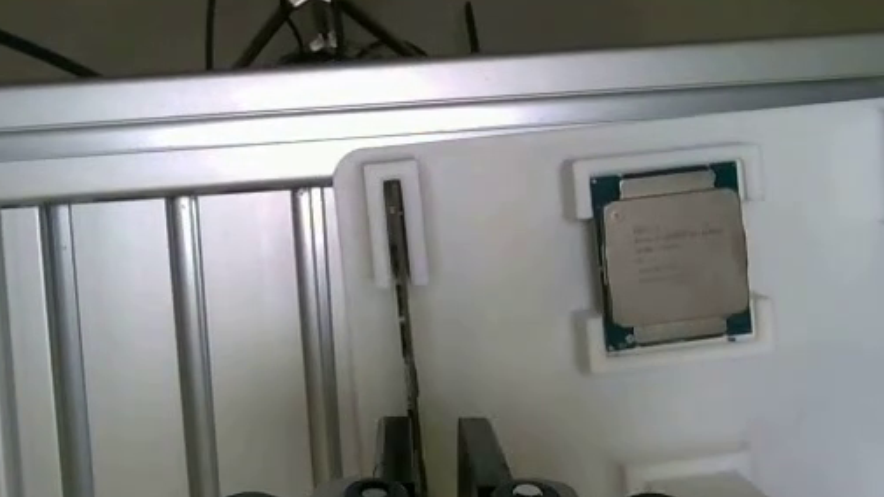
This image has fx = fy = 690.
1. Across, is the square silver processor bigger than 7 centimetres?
Nope
